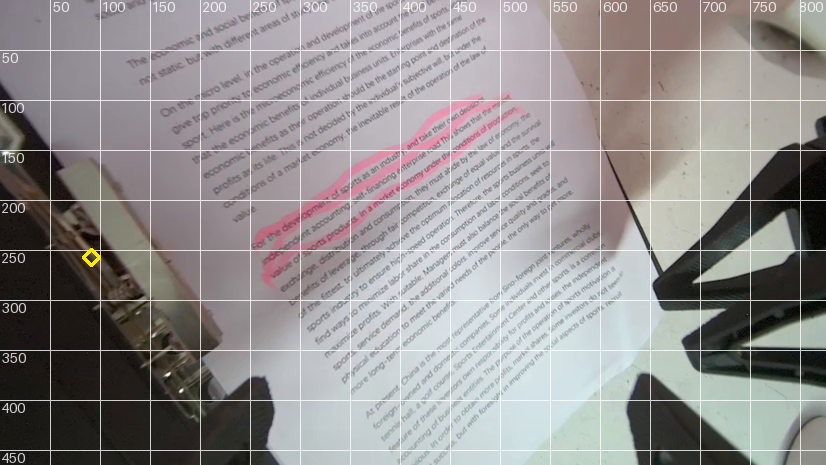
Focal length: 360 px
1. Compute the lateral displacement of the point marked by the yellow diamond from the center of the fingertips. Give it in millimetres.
left 124
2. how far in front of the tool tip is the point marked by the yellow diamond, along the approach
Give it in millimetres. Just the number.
46
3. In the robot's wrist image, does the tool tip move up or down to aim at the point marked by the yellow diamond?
up
